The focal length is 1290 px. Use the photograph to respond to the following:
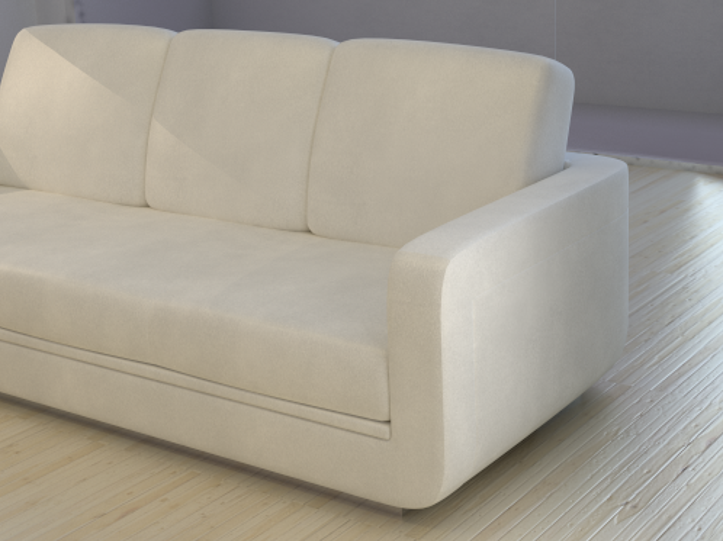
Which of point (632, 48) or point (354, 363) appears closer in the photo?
point (354, 363)

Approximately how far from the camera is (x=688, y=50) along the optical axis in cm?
527

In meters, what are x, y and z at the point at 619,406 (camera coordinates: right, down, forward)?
(0.62, 0.33, 3.09)

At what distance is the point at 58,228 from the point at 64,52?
65 cm

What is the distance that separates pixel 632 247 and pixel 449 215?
1523 mm

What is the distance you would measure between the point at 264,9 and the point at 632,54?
10.5 feet

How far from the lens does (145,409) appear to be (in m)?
2.97

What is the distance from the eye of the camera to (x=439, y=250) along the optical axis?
2.44 m

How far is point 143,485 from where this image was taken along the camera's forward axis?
9.30 feet

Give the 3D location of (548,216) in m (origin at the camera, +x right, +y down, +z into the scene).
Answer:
(0.39, -0.11, 2.69)

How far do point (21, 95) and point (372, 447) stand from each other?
1881mm

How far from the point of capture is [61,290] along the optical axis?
120 inches

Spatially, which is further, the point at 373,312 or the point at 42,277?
the point at 42,277

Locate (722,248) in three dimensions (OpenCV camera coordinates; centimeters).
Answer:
(122, -7, 428)

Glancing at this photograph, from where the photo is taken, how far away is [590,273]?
9.49 feet

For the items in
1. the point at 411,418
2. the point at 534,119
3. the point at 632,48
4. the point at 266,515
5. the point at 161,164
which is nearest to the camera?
the point at 411,418

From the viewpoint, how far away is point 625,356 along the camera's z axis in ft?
11.2

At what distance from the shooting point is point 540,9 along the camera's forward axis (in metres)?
6.86

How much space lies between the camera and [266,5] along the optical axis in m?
8.00

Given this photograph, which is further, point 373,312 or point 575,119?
point 575,119

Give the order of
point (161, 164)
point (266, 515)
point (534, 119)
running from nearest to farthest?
point (266, 515) → point (534, 119) → point (161, 164)

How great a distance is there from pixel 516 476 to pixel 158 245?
3.46 feet

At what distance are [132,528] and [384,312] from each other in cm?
66
